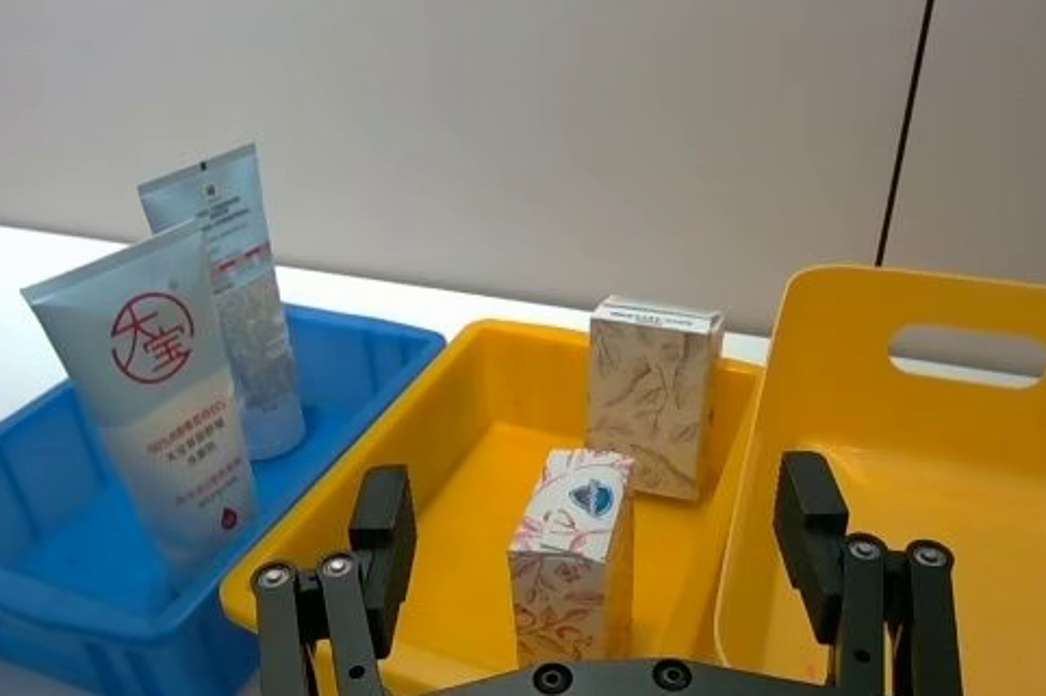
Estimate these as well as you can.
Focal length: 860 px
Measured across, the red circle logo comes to 3.3 centimetres.
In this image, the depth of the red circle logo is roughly 33.0 centimetres.
